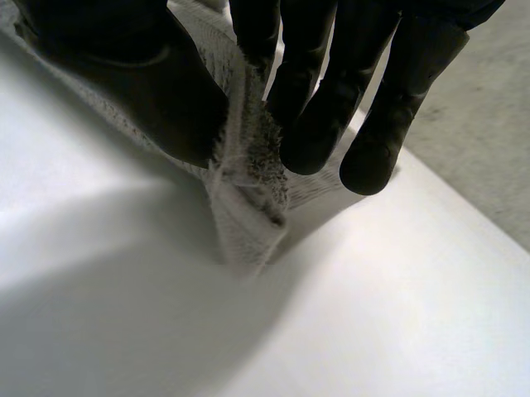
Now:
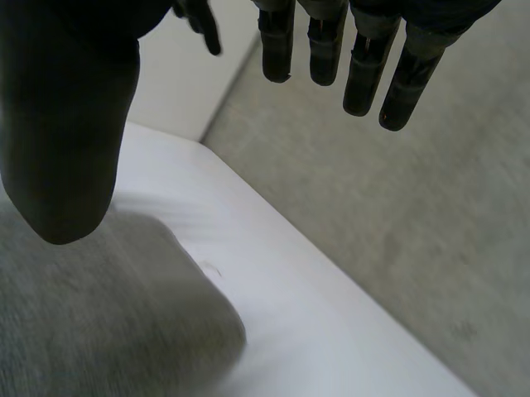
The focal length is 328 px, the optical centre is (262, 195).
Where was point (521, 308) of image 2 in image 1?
[488, 81]
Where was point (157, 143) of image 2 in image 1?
out of view
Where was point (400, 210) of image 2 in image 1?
out of view
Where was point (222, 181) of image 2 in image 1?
out of view
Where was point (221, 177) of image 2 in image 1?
out of view
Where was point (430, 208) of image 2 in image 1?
out of view
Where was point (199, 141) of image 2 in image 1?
out of view
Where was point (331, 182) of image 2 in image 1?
out of view
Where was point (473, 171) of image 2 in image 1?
out of view
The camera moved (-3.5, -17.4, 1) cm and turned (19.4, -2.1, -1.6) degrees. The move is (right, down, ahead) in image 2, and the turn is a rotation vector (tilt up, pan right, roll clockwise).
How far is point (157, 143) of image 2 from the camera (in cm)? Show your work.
Match in image 1: out of view, so can't triangulate
Estimated depth ≈ 76.4 cm
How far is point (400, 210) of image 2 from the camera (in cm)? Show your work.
Match in image 1: out of view, so can't triangulate
Estimated depth ≈ 63.2 cm
